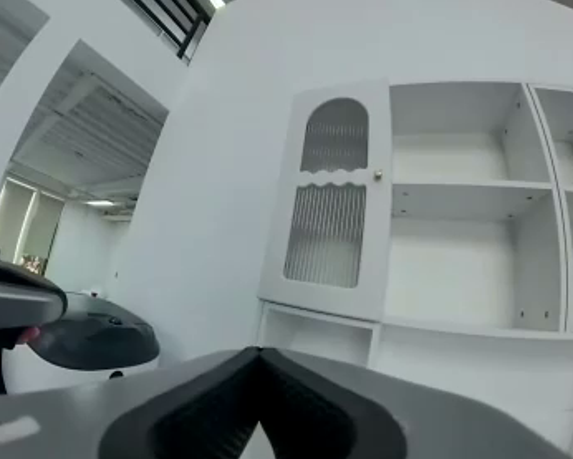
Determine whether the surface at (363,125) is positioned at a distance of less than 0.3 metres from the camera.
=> nope
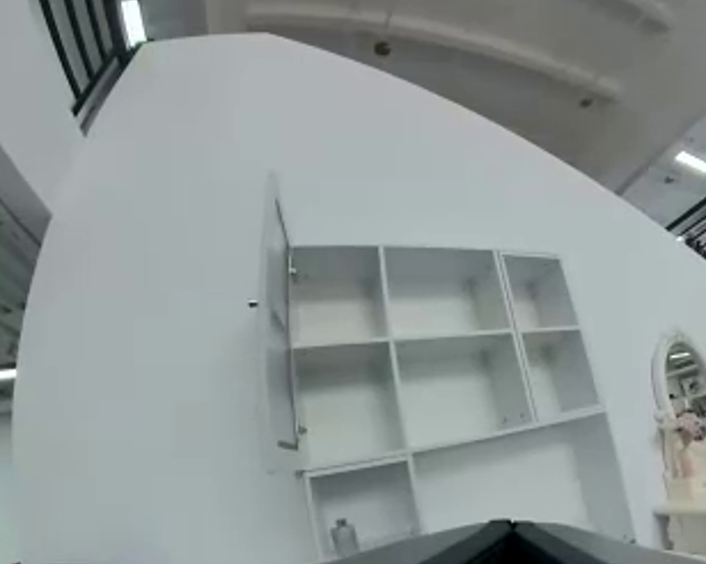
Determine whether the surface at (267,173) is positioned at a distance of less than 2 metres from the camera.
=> yep
